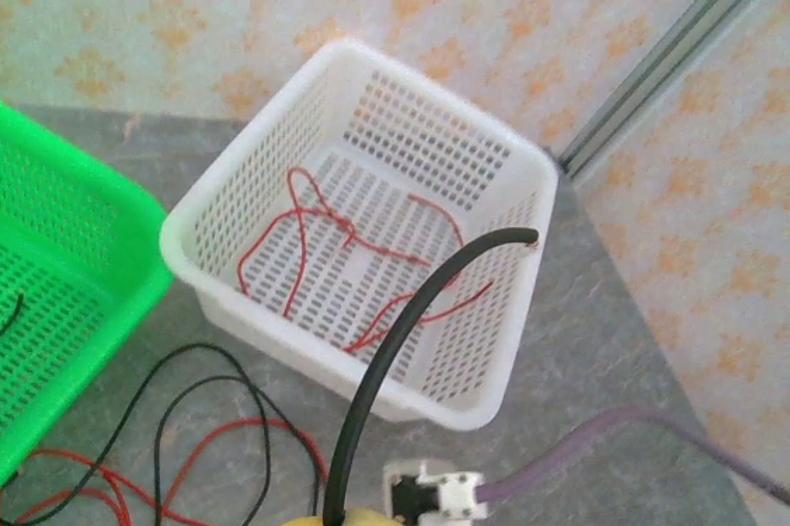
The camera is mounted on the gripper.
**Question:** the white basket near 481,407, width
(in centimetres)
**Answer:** 26.7 cm

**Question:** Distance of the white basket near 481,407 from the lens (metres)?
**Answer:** 0.382 m

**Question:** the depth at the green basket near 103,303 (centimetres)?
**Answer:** 43.5 cm

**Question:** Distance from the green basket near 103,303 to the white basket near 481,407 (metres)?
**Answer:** 0.299 m

